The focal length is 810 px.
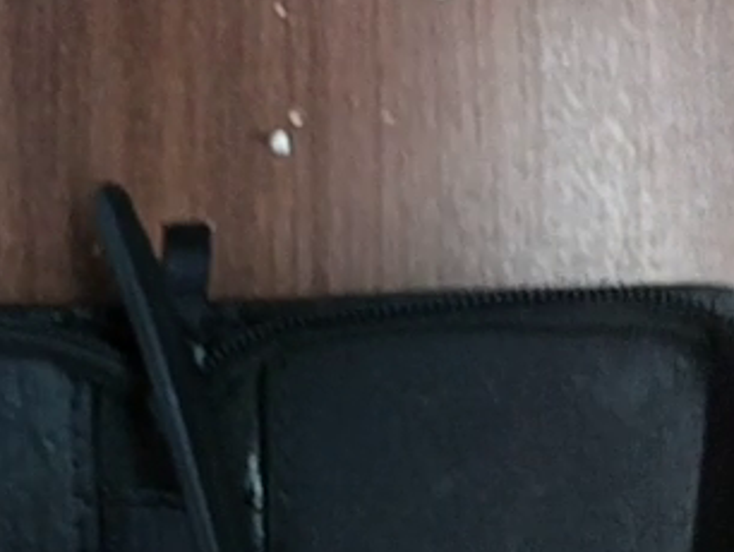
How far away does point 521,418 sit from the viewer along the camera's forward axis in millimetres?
126

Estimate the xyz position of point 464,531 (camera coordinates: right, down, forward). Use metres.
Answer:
(0.016, 0.041, 0.126)

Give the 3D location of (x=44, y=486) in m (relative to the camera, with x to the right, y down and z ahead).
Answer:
(-0.055, 0.036, 0.128)

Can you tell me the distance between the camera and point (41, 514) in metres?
0.13

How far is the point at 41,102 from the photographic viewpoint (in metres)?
0.14

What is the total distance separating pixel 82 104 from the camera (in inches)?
5.69

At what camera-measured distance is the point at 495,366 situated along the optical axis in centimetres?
12.7

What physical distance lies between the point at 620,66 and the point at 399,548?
0.10m

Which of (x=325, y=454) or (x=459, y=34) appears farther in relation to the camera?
(x=459, y=34)

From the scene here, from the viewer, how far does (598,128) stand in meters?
0.15

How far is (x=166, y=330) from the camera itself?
0.428ft

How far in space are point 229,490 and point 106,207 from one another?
0.05m

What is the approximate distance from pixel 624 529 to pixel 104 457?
3.45 inches

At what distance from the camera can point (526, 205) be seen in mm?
151

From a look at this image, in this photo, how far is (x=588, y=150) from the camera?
154 mm

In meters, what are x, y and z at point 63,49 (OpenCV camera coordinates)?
(-0.058, -0.045, 0.145)

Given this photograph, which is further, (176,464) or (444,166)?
(444,166)

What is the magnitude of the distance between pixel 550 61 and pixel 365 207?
48 mm

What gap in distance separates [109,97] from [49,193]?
0.071 ft

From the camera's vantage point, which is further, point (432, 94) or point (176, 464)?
point (432, 94)

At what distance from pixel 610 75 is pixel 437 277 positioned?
0.181 ft
